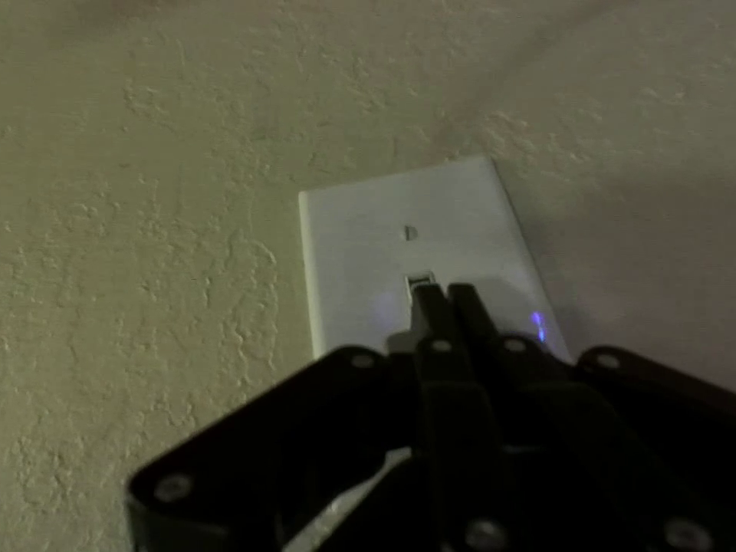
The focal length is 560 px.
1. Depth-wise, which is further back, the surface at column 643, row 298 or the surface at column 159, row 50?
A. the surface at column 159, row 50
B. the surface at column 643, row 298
A
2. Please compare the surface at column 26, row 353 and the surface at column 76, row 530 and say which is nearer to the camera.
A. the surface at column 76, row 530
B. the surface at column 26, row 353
A
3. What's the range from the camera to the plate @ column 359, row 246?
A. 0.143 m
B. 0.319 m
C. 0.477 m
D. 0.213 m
D
